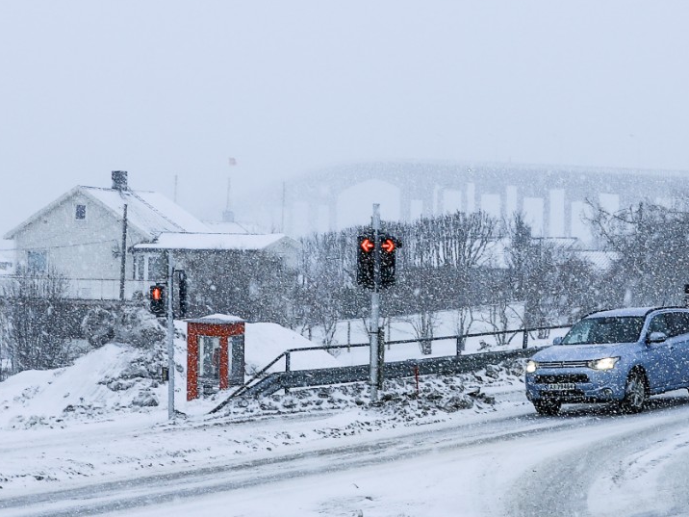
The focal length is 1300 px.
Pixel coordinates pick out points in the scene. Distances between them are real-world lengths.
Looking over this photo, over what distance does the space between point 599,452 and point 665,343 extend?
644 cm

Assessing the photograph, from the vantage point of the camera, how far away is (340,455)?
17.7m

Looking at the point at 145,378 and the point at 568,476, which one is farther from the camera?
the point at 145,378

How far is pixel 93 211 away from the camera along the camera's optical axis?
253ft

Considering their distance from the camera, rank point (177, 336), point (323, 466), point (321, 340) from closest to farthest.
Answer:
1. point (323, 466)
2. point (177, 336)
3. point (321, 340)

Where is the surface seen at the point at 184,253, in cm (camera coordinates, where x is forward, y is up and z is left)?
(7225, 32, 832)

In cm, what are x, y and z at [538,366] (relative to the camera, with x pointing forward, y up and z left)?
(2241, -187, -334)

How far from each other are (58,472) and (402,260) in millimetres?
52792

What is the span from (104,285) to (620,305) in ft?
96.9

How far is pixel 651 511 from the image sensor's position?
41.1 ft

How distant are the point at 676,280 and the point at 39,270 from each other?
3676cm

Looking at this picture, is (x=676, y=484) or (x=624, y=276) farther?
(x=624, y=276)

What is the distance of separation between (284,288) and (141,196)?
43.7 feet

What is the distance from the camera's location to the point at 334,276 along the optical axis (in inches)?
3029

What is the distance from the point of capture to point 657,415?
21.5m

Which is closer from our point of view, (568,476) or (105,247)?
(568,476)

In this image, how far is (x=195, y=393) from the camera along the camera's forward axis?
92.8 feet

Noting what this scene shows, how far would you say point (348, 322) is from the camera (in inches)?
2689

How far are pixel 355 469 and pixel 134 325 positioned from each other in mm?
39372

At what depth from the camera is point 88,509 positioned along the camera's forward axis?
1389 cm

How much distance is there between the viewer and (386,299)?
223 ft

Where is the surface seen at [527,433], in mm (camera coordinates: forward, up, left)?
(19707, -2648, -2767)

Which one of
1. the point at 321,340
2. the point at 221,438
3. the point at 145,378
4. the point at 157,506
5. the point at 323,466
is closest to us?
the point at 157,506
